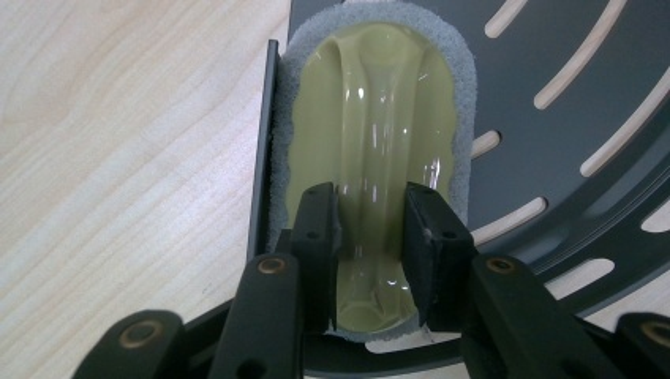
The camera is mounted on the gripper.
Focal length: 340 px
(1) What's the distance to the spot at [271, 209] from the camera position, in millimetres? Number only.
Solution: 129
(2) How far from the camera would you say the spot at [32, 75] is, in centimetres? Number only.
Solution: 15.4
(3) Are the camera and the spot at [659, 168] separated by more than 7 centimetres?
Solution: Yep
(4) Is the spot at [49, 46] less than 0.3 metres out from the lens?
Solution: Yep
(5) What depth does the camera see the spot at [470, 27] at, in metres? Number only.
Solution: 0.155
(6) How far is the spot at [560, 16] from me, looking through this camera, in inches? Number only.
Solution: 6.1
